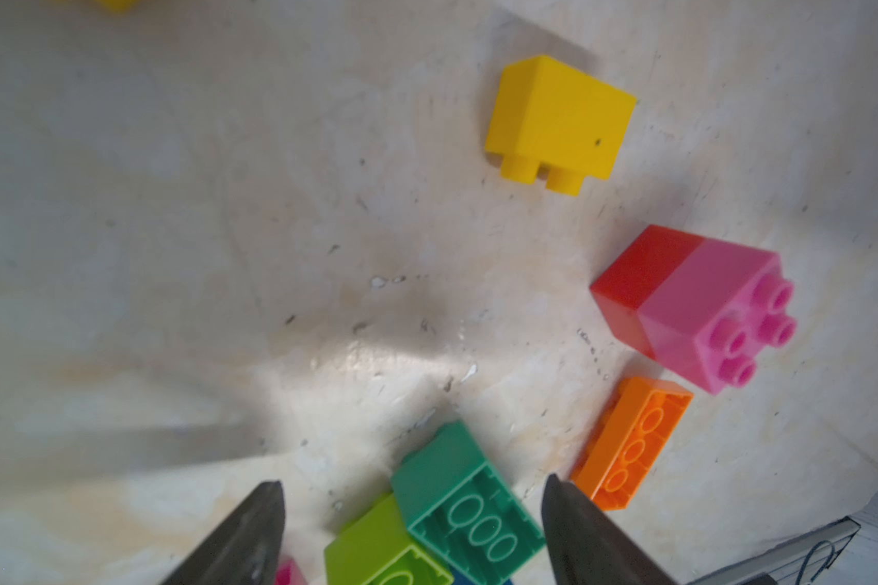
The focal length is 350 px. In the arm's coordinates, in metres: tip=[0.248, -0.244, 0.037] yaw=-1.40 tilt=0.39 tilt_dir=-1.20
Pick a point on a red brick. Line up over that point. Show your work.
Red brick: pixel (632, 274)
Where the gripper would land: (380, 434)
Offset right in the picture ≈ 0.087 m
Offset up in the picture ≈ 0.045 m
Picture right, in the arm's axes = (cos(yaw), sin(yaw)) = (cos(-1.40), sin(-1.40)) = (0.170, -0.985)
Picture up, in the arm's axes = (-sin(yaw), cos(yaw)) = (0.985, 0.170)
Move = offset right × picture right + offset up × picture up = 0.087 × (0.170, -0.985) + 0.045 × (0.985, 0.170) = (0.059, -0.078) m
Target = tip + move = (0.248, -0.244) + (0.059, -0.078) = (0.307, -0.322) m
Distance to move = √(0.059² + (-0.078)²) = 0.098 m
Lined up before moving (within 0.02 m)? 0.098 ≥ 0.02, so no
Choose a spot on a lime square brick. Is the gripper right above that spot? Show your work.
Lime square brick: pixel (376, 548)
Where the gripper would land: (380, 434)
Offset right in the picture ≈ -0.007 m
Offset up in the picture ≈ -0.032 m
Picture right, in the arm's axes = (cos(yaw), sin(yaw)) = (cos(-1.40), sin(-1.40)) = (0.170, -0.985)
Picture up, in the arm's axes = (-sin(yaw), cos(yaw)) = (0.985, 0.170)
Move = offset right × picture right + offset up × picture up = -0.007 × (0.170, -0.985) + (-0.032) × (0.985, 0.170) = (-0.033, 0.001) m
Target = tip + move = (0.248, -0.244) + (-0.033, 0.001) = (0.215, -0.243) m
Distance to move = √((-0.033)² + 0.001²) = 0.033 m
Lined up (within 0.02 m)? 0.033 ≥ 0.02, so no
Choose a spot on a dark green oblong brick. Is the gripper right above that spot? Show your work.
Dark green oblong brick: pixel (462, 500)
Where the gripper would land: (380, 434)
Offset right in the picture ≈ 0.020 m
Offset up in the picture ≈ -0.014 m
Picture right, in the arm's axes = (cos(yaw), sin(yaw)) = (cos(-1.40), sin(-1.40)) = (0.170, -0.985)
Picture up, in the arm's axes = (-sin(yaw), cos(yaw)) = (0.985, 0.170)
Move = offset right × picture right + offset up × picture up = 0.020 × (0.170, -0.985) + (-0.014) × (0.985, 0.170) = (-0.010, -0.022) m
Target = tip + move = (0.248, -0.244) + (-0.010, -0.022) = (0.238, -0.266) m
Distance to move = √((-0.010)² + (-0.022)²) = 0.024 m
Lined up (within 0.02 m)? 0.024 ≥ 0.02, so no
